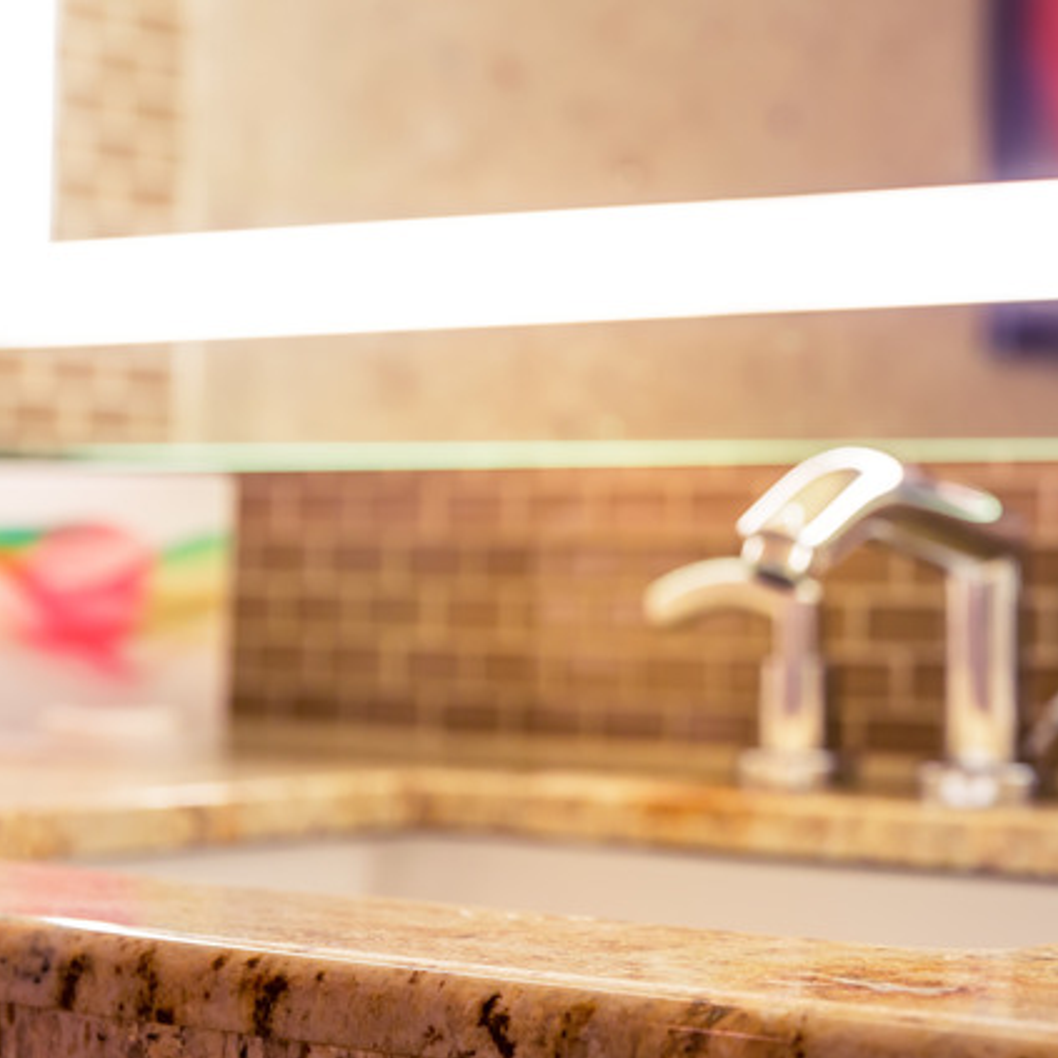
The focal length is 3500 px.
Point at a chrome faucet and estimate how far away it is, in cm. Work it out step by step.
Pixel: (971, 594)
Endpoints: (824, 453), (1034, 784)
Span in the image = √((1034 − 824)² + (784 − 453)²) = 392 px
Real span ≈ 15.3 cm
Distance from the camera = focal length × real span / span in the image = 3500 × 15.3 / 392 = 136.6 cm
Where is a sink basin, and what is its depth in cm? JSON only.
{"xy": [661, 886], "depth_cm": 137.9}
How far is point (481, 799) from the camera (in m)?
1.44
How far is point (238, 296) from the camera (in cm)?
161.7
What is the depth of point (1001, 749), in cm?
140.2
